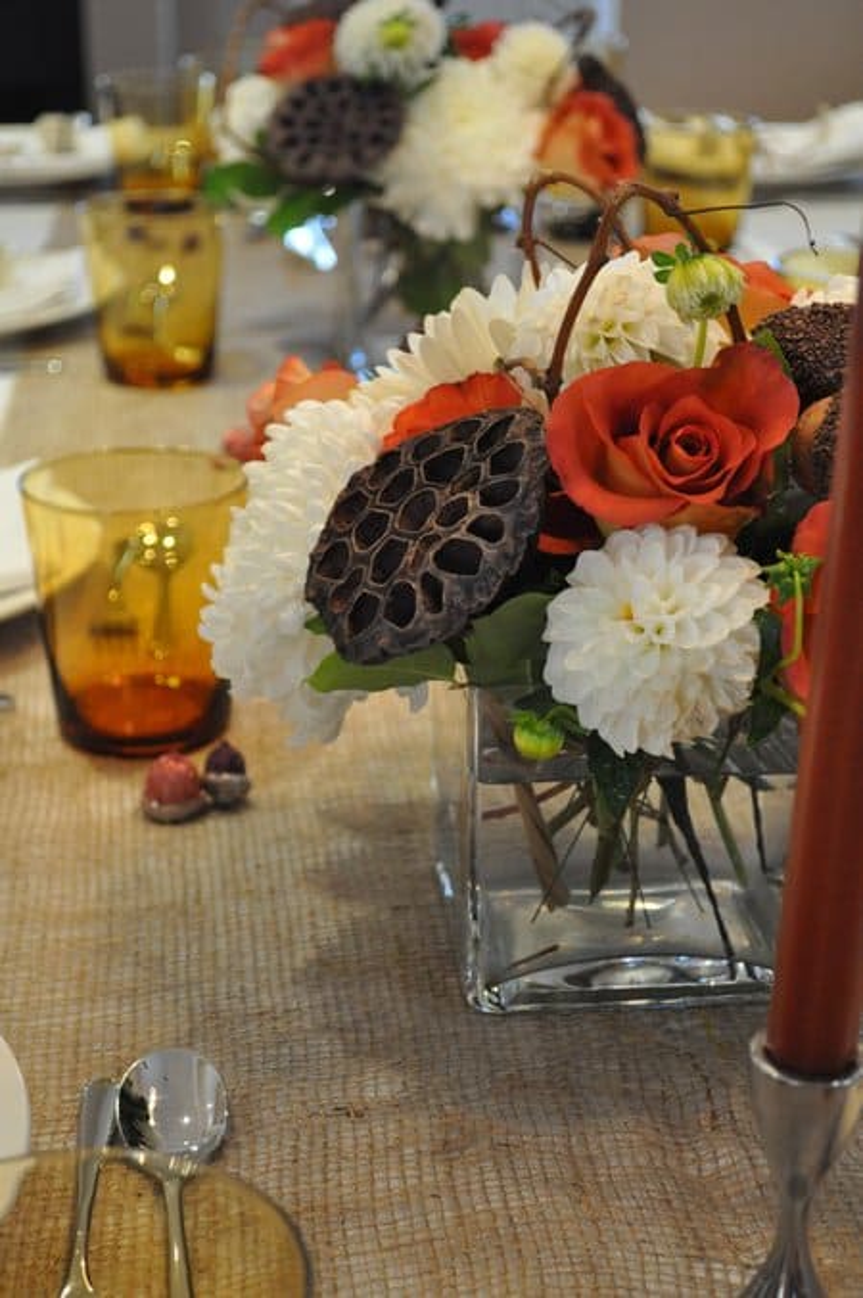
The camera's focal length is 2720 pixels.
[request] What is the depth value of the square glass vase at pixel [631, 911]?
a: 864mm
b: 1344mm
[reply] a
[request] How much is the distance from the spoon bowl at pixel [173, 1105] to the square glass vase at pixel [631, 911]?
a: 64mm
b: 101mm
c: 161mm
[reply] c
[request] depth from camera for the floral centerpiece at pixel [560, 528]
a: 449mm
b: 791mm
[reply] b
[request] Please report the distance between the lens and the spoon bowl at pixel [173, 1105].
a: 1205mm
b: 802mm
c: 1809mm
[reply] b
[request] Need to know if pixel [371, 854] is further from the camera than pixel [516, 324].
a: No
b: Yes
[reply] b
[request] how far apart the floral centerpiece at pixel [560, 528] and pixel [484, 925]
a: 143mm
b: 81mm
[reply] a
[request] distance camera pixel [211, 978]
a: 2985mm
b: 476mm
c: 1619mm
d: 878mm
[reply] d
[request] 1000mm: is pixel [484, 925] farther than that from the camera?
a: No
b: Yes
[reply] a
